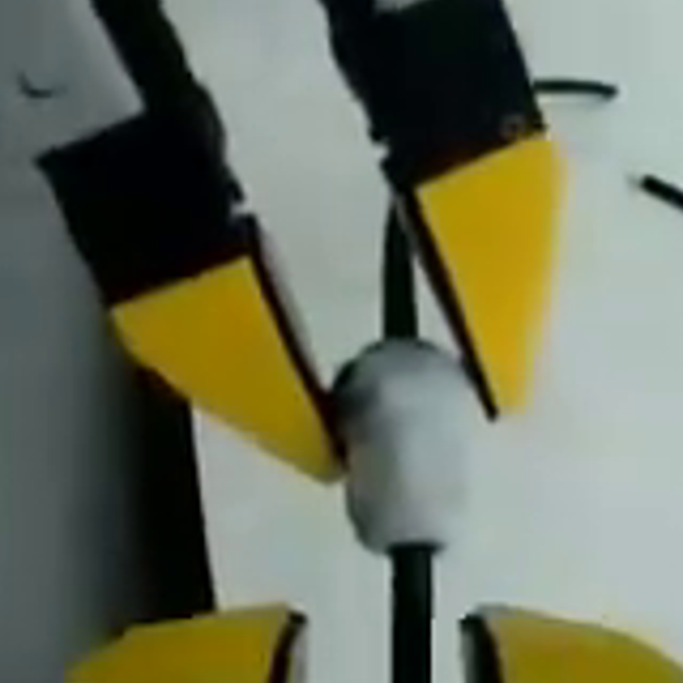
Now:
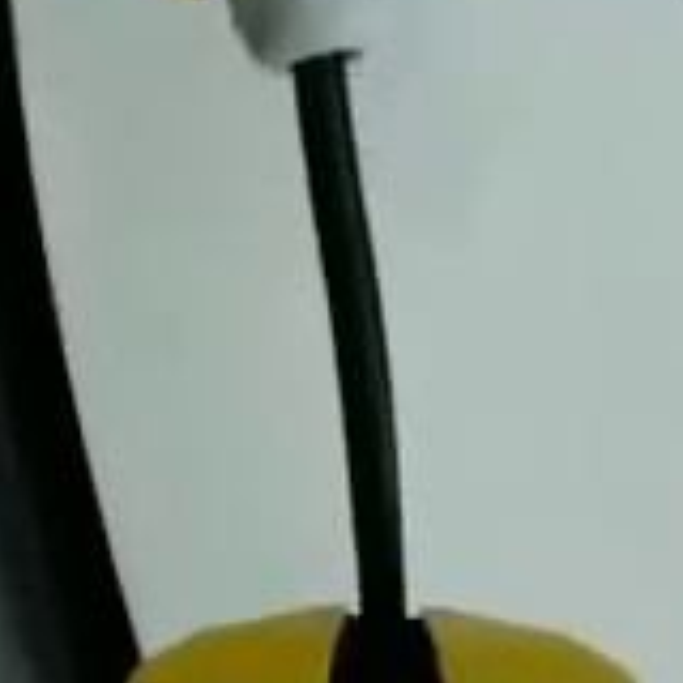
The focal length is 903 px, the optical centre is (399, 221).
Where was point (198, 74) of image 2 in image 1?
hidden
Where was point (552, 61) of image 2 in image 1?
[670, 388]
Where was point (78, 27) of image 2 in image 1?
hidden
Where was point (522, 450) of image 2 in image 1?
out of view
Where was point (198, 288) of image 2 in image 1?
[340, 596]
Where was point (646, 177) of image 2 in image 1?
out of view
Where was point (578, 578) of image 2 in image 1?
out of view
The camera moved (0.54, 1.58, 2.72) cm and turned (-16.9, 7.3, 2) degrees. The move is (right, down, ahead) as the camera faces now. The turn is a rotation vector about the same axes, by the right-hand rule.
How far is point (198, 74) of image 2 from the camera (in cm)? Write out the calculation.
In image 1: hidden, so can't triangulate
Depth by eye ≈ 24.3 cm
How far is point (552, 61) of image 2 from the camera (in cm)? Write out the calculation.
In image 1: (670, 388)
Lens distortion: too large to triangulate
Depth by eye ≈ 28.3 cm
